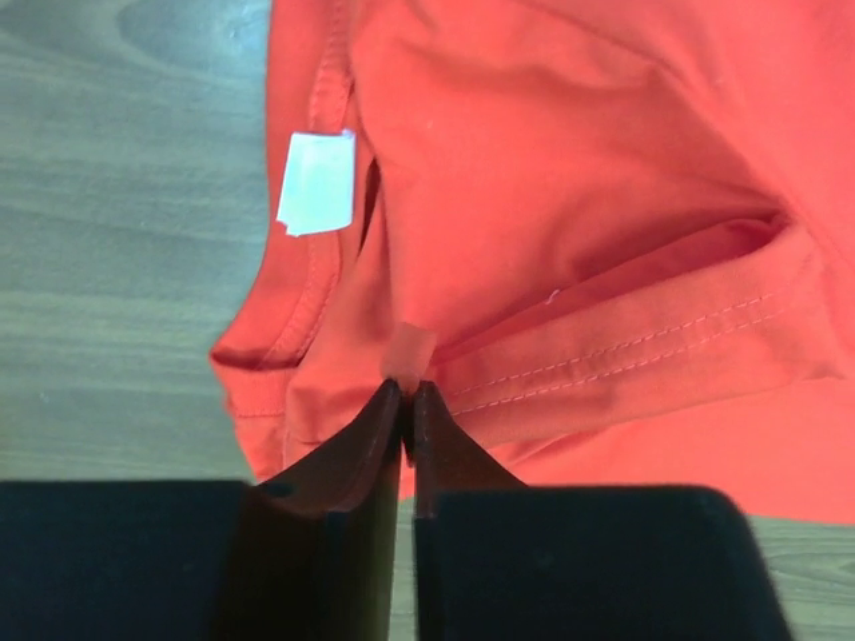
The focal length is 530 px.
What are the coordinates, in millimeters, of the small white rectangular label in a camera-centered frame with axes x right, y down, z forward?
Answer:
-32, -35, 147
